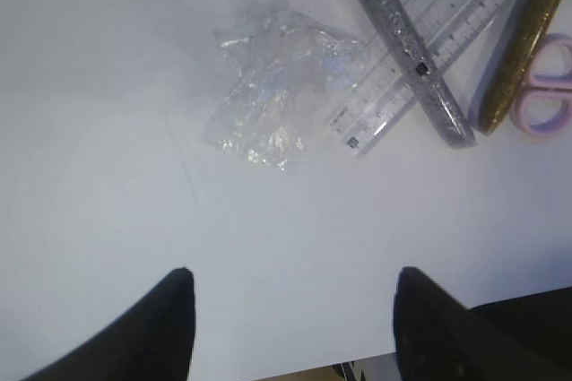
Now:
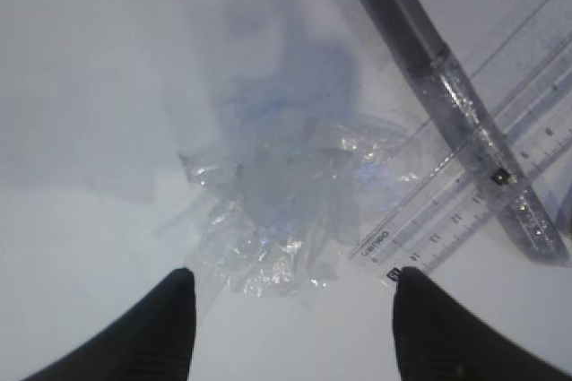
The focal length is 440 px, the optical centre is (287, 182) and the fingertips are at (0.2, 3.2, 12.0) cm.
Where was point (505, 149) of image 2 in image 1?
[423, 49]
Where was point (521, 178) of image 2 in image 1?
[435, 71]
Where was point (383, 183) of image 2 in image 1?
[345, 71]
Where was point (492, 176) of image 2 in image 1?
[416, 68]
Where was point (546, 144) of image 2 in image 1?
[450, 46]
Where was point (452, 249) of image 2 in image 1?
[391, 124]
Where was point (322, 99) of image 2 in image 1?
[306, 12]
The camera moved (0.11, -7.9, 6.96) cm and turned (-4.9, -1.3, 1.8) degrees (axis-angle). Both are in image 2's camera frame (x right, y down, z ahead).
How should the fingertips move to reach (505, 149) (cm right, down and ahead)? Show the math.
Match in image 1: (423, 49)
Lens distortion: small
Without the rotation = (423, 49) rotated by (4.9, 1.3, -1.8) degrees = (433, 1)
Disparity in y = 1 - 149 = -148 px
Pixels from centre = 1 - 182 = -181 px
Depth = (focal length * move down - pixels from centre * move ahead) / disparity = (440 * (-7.9) - (-181) * 6.96) / (-148) = (-3476 - (-1259.76)) / (-148) = -2216.24 / (-148) = 15.0 cm
Right of the camera = (x - centre x) * depth / focal length = (505 - 287) * 15.0 / 440 = 7.4 cm
Down from the camera = (y - centre y) * depth / focal length = (149 - 182) * 15.0 / 440 = -1.1 cm
Offset = (right, down, depth) - fingertips = (7.4, -1.1, 15.0) - (0.2, 3.2, 12.0) = (7.2, -4.3, 3.0) cm
Would closing now pinch that exact spot? no
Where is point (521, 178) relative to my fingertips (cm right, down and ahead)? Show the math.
Match in image 1: (435, 71)
Lens distortion: small
Without the rotation = (435, 71) rotated by (4.9, 1.3, -1.8) degrees = (446, 24)
Disparity in y = 24 - 178 = -154 px
Pixels from centre = 24 - 182 = -158 px
Depth = (focal length * move down - pixels from centre * move ahead) / disparity = (440 * (-7.9) - (-158) * 6.96) / (-154) = (-3476 - (-1099.68)) / (-154) = -2376.32 / (-154) = 15.4 cm
Right of the camera = (x - centre x) * depth / focal length = (521 - 287) * 15.4 / 440 = 8.2 cm
Down from the camera = (y - centre y) * depth / focal length = (178 - 182) * 15.4 / 440 = -0.1 cm
Offset = (right, down, depth) - fingertips = (8.2, -0.1, 15.4) - (0.2, 3.2, 12.0) = (8.0, -3.3, 3.4) cm
Would closing now pinch that exact spot? no
